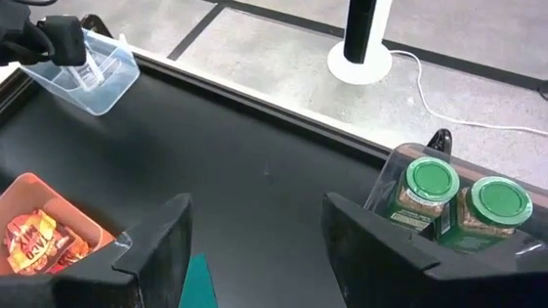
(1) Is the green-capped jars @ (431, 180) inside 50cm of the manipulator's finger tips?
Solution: yes
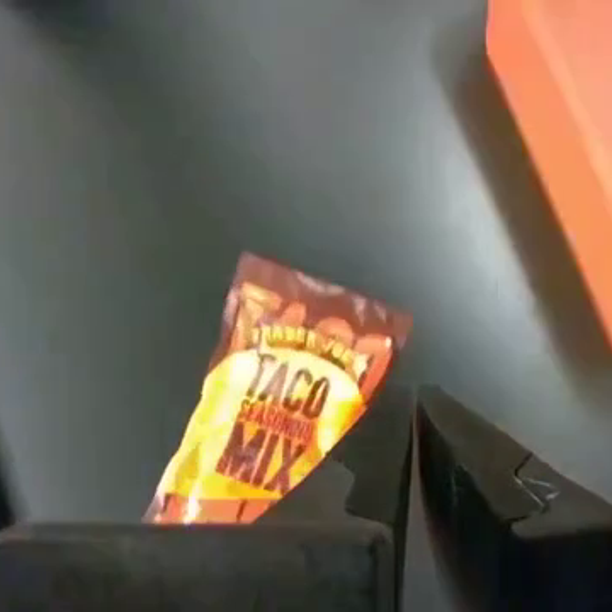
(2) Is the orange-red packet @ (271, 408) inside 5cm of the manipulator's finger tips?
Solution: no
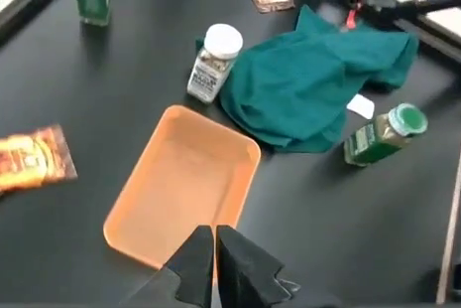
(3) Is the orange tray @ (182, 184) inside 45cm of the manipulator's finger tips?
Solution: yes
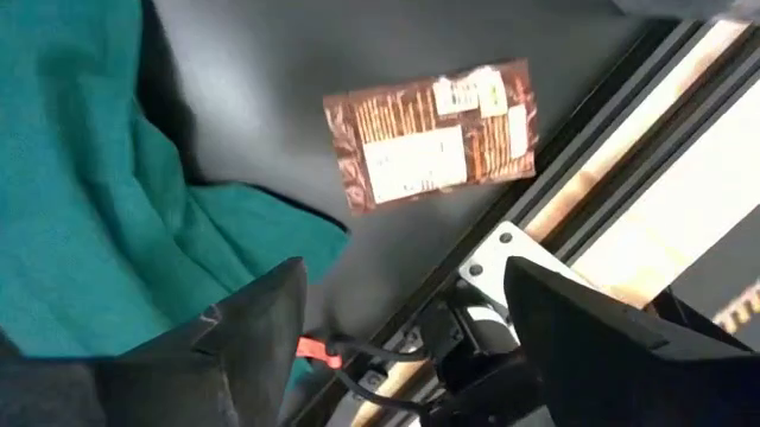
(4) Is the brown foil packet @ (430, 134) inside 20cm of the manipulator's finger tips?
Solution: yes
